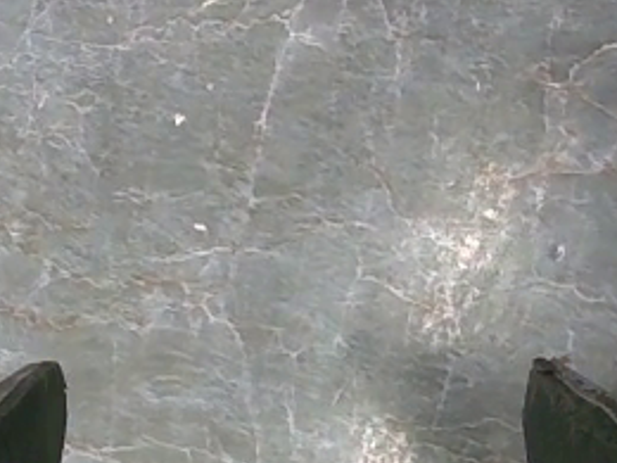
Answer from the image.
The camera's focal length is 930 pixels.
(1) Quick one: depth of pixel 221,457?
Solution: 20.7 centimeters
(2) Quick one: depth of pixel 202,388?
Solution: 21.0 centimeters
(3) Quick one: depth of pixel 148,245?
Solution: 22.0 centimeters
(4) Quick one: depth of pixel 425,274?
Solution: 18.6 centimeters
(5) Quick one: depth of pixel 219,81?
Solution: 21.3 centimeters
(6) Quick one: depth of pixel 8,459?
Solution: 12.1 centimeters
